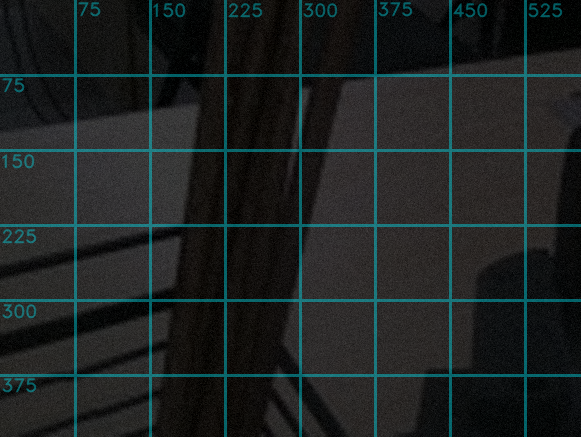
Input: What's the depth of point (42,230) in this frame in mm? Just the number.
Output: 471
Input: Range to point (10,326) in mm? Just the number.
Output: 414
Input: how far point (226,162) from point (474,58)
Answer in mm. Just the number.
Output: 1044
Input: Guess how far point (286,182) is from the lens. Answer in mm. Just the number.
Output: 228
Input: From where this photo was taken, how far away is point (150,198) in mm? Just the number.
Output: 496
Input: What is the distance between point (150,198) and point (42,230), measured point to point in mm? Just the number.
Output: 56
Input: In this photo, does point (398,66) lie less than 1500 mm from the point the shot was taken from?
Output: yes
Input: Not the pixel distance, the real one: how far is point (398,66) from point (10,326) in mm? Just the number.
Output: 842
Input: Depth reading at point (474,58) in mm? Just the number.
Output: 1216
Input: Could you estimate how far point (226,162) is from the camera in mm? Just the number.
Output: 232
